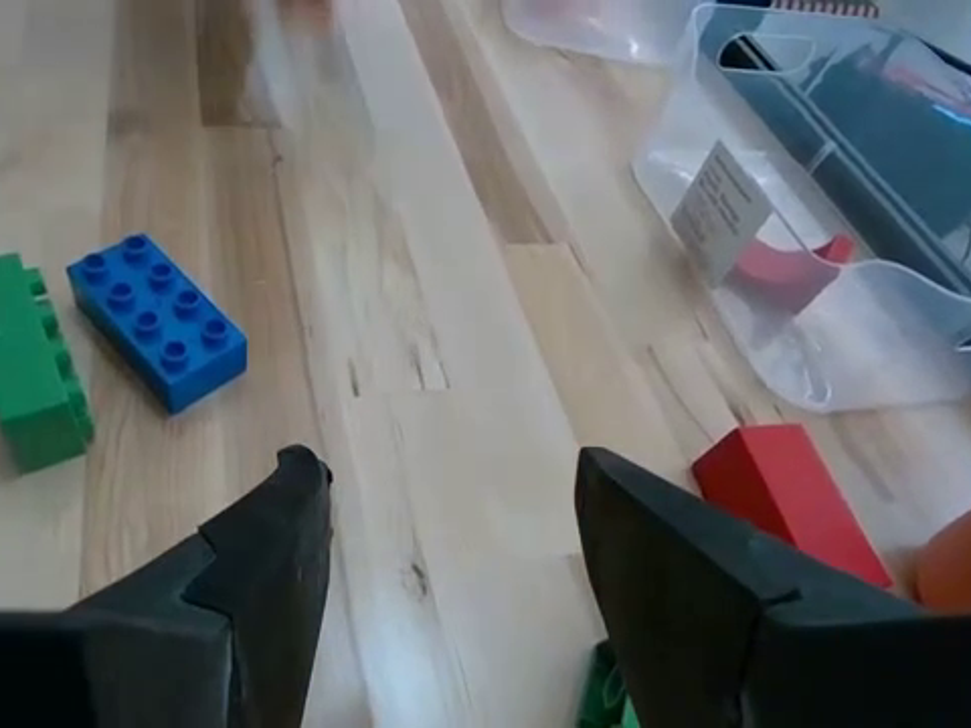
The remaining forward travel before the fingers are even with the red block at x=783, y=496 is 0.10 m.
The left-right offset of the blue block at x=154, y=320 with respect to the end effector is 0.09 m to the left.
The end effector points straight at the red block at x=783, y=496 after shifting 0.12 m to the right and 0.06 m down.
Straight-line range from the fingertips to the green block at x=25, y=362: 0.15 m.
Moving straight along its axis, the tool tip reaches the level of the blue block at x=154, y=320 after 0.12 m.
